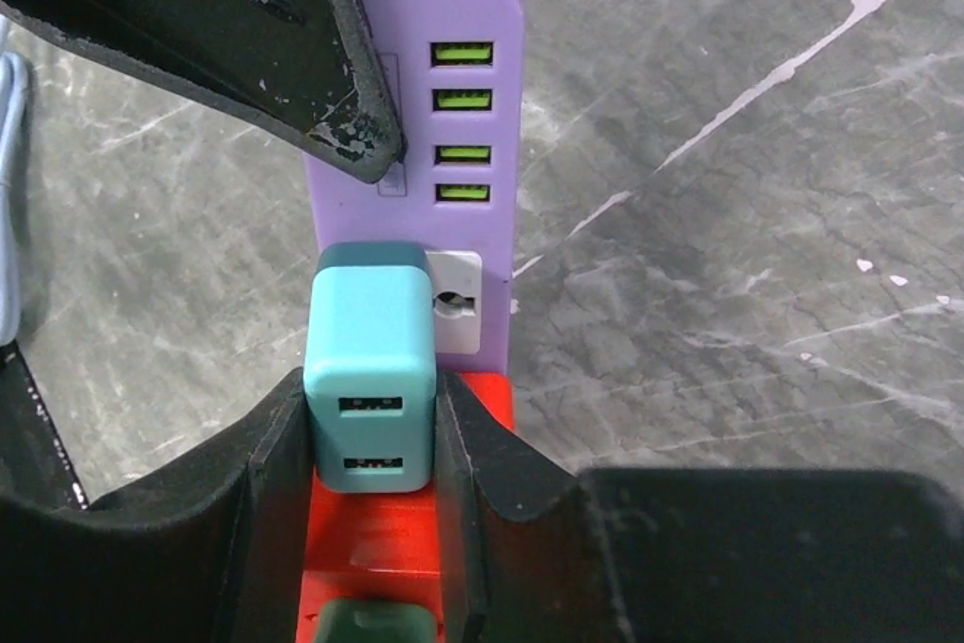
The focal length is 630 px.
Q1. In this image, is the teal plug at column 368, row 373 narrower than 13 millimeters?
a: No
b: Yes
A1. a

Q2. Please tell me the depth of the teal plug at column 368, row 373 as seen from the camera.
a: 196 millimeters
b: 318 millimeters
c: 120 millimeters
d: 74 millimeters
A2. c

Q3. What's the span of the teal plug at column 368, row 373 along its longest direction?
a: 119 millimeters
b: 55 millimeters
A3. b

